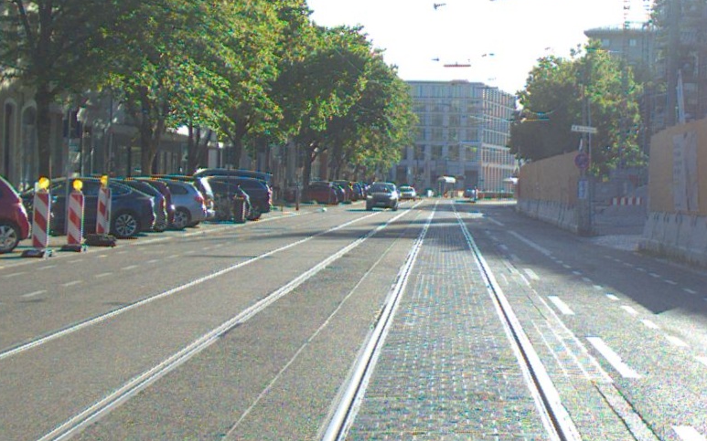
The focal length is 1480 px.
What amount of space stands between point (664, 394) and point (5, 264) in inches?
698

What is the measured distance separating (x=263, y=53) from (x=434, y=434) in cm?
4829

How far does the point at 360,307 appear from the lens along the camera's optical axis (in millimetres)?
18099

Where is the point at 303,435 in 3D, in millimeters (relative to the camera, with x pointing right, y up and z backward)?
(-302, -1250, -9110)

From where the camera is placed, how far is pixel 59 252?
30.4 m

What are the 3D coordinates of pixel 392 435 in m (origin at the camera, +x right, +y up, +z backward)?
(0.24, -1.25, -9.08)

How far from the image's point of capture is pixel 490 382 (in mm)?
11483

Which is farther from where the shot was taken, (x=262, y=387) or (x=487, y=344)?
(x=487, y=344)

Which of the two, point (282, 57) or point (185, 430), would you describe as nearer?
point (185, 430)

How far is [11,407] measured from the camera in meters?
9.86

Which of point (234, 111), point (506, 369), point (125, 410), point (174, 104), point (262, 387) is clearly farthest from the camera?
point (234, 111)

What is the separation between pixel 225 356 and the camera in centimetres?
1290

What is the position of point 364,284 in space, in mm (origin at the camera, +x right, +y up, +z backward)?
(176, -913, -22358)

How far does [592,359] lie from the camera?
13.2 meters

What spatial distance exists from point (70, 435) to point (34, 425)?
0.42 meters

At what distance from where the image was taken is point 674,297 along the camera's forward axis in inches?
845

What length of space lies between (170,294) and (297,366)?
304 inches

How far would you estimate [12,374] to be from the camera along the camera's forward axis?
11560 millimetres

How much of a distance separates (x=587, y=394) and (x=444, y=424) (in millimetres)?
1645

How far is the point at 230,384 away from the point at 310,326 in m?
4.43

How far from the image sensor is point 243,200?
2250 inches

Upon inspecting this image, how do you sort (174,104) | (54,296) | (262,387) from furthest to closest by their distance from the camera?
(174,104) > (54,296) > (262,387)

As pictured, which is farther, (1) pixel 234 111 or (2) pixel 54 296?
(1) pixel 234 111
